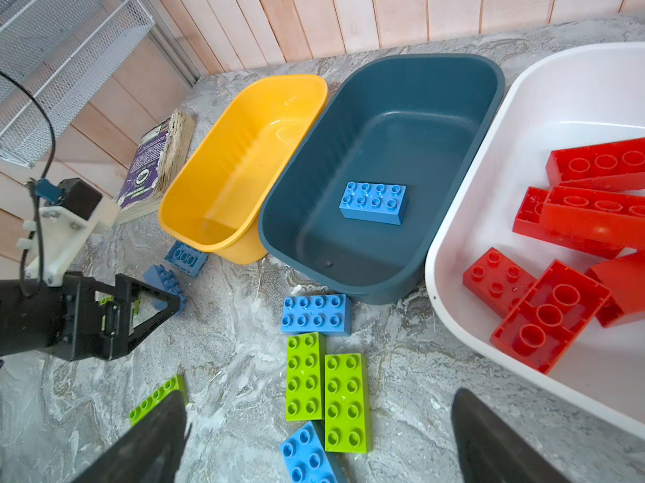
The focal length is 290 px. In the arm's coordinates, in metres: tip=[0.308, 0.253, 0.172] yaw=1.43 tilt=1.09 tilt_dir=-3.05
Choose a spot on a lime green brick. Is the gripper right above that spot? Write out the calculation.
Lime green brick: pixel (347, 391)
Where the gripper would land: (398, 422)
Error right in the image ≈ -0.032 m
Error up in the image ≈ 0.020 m
Image right, in the arm's axes = (cos(yaw), sin(yaw)) = (cos(1.43), sin(1.43)) = (0.140, 0.990)
Image up, in the arm's axes = (-sin(yaw), cos(yaw)) = (-0.990, 0.140)
Move = error right × image right + error up × image up = -0.032 × (0.140, 0.990) + 0.020 × (-0.990, 0.140) = (-0.024, -0.029) m
Target = tip + move = (0.308, 0.253) + (-0.024, -0.029) = (0.284, 0.224) m
Length of the move = √((-0.024)² + (-0.029)²) = 0.038 m
Lined up (within 0.02 m)? 0.038 ≥ 0.02, so no
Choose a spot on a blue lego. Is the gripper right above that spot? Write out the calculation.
Blue lego: pixel (321, 313)
Where the gripper would land: (398, 422)
Error right in the image ≈ -0.053 m
Error up in the image ≈ 0.081 m
Image right, in the arm's axes = (cos(yaw), sin(yaw)) = (cos(1.43), sin(1.43)) = (0.140, 0.990)
Image up, in the arm's axes = (-sin(yaw), cos(yaw)) = (-0.990, 0.140)
Move = error right × image right + error up × image up = -0.053 × (0.140, 0.990) + 0.081 × (-0.990, 0.140) = (-0.088, -0.041) m
Target = tip + move = (0.308, 0.253) + (-0.088, -0.041) = (0.220, 0.212) m
Length of the move = √((-0.088)² + (-0.041)²) = 0.097 m
Lined up (within 0.02 m)? 0.097 ≥ 0.02, so no
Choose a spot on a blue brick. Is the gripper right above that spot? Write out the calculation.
Blue brick: pixel (313, 466)
Where the gripper would land: (398, 422)
Error right in the image ≈ -0.060 m
Error up in the image ≈ -0.025 m
Image right, in the arm's axes = (cos(yaw), sin(yaw)) = (cos(1.43), sin(1.43)) = (0.140, 0.990)
Image up, in the arm's axes = (-sin(yaw), cos(yaw)) = (-0.990, 0.140)
Move = error right × image right + error up × image up = -0.060 × (0.140, 0.990) + (-0.025) × (-0.990, 0.140) = (0.016, -0.063) m
Target = tip + move = (0.308, 0.253) + (0.016, -0.063) = (0.324, 0.190) m
Length of the move = √(0.016² + (-0.063)²) = 0.065 m
Lined up (within 0.02 m)? 0.065 ≥ 0.02, so no
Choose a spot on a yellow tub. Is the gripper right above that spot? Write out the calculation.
Yellow tub: pixel (216, 194)
Where the gripper would land: (398, 422)
Error right in the image ≈ -0.216 m
Error up in the image ≈ 0.273 m
Image right, in the arm's axes = (cos(yaw), sin(yaw)) = (cos(1.43), sin(1.43)) = (0.140, 0.990)
Image up, in the arm's axes = (-sin(yaw), cos(yaw)) = (-0.990, 0.140)
Move = error right × image right + error up × image up = -0.216 × (0.140, 0.990) + 0.273 × (-0.990, 0.140) = (-0.301, -0.176) m
Target = tip + move = (0.308, 0.253) + (-0.301, -0.176) = (0.007, 0.077) m
Length of the move = √((-0.301)² + (-0.176)²) = 0.349 m
Lined up (within 0.02 m)? 0.349 ≥ 0.02, so no
